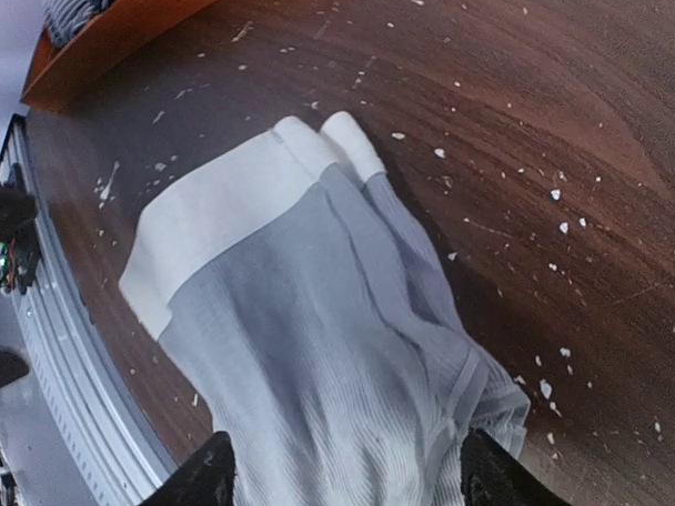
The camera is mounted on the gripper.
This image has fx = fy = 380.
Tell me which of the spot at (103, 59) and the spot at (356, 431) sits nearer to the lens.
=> the spot at (356, 431)
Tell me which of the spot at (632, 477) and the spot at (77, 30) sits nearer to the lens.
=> the spot at (632, 477)
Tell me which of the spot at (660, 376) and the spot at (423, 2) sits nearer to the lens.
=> the spot at (660, 376)
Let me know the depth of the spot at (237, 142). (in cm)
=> roughly 18.5 cm
